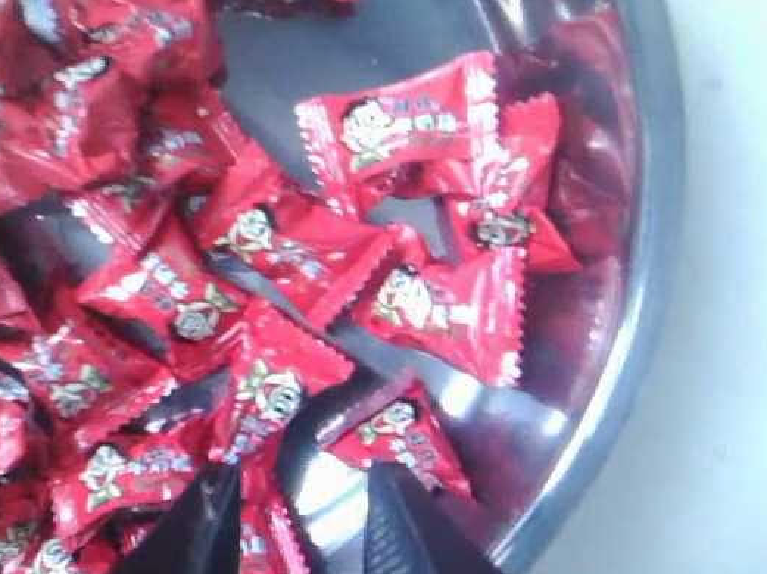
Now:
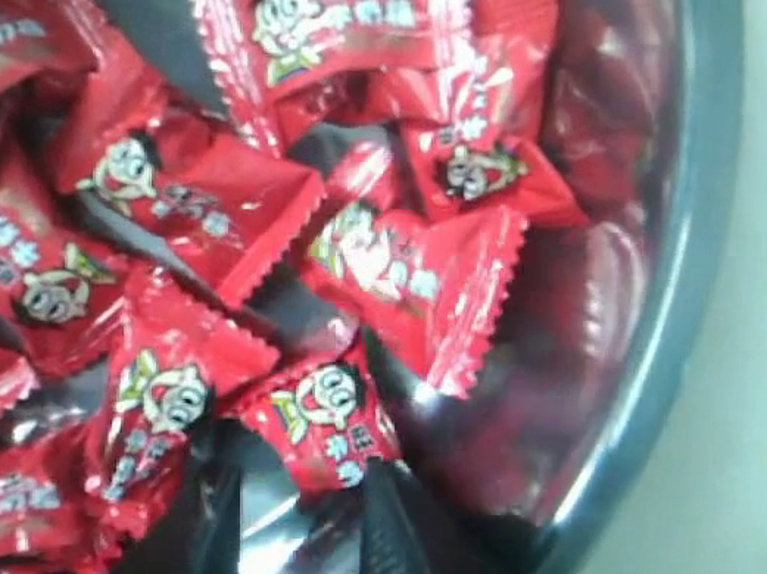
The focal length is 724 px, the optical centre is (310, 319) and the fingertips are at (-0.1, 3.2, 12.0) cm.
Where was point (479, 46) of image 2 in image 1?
[503, 144]
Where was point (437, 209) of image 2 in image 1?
[470, 257]
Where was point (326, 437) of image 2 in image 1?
[391, 440]
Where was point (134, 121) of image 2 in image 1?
[259, 198]
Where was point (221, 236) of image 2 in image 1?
[314, 277]
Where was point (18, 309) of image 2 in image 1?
[171, 329]
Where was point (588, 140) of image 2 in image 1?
[583, 209]
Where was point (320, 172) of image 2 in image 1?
[386, 232]
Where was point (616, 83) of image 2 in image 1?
[604, 168]
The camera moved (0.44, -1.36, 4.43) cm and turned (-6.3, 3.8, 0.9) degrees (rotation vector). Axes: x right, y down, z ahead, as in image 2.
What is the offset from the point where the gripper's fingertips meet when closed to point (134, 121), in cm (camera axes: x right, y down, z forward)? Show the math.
In image 1: (259, 198)
Lens distortion: small
Without the rotation = (259, 198) rotated by (6.3, -3.8, -0.9) degrees = (206, 114)
Shift in x = 206 - 134 = 72 px
Pixels from centre = 206 - 310 = -104 px
Depth = (focal length × move right - pixels from centre × move ahead) / shift = (724 × 0.44 - (-104) × 4.43) / 72 = (318.56 - (-460.72)) / 72 = 779.28 / 72 = 10.8 cm
Right of the camera = (x - centre x) × depth / focal length = (134 - 310) × 10.8 / 724 = -2.6 cm
Down from the camera = (y - centre y) × depth / focal length = (121 - 319) × 10.8 / 724 = -3.0 cm
Offset = (right, down, depth) - fingertips = (-2.6, -3.0, 10.8) - (-0.1, 3.2, 12.0) = (-2.5, -6.2, -1.2) cm
Would the fingertips close on that exact spot? no
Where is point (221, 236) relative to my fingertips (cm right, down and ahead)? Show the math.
In image 1: (314, 277)
Lens distortion: small
Without the rotation = (314, 277) rotated by (6.3, -3.8, -0.9) degrees = (264, 196)
Shift in x = 264 - 221 = 43 px
Pixels from centre = 264 - 310 = -46 px
Depth = (focal length × move right - pixels from centre × move ahead) / shift = (724 × 0.44 - (-46) × 4.43) / 43 = (318.56 - (-203.78)) / 43 = 522.34 / 43 = 12.1 cm
Right of the camera = (x - centre x) × depth / focal length = (221 - 310) × 12.1 / 724 = -1.5 cm
Down from the camera = (y - centre y) × depth / focal length = (236 - 319) × 12.1 / 724 = -1.4 cm
Offset = (right, down, depth) - fingertips = (-1.5, -1.4, 12.1) - (-0.1, 3.2, 12.0) = (-1.4, -4.6, 0.1) cm
Would the fingertips close on that exact spot? no
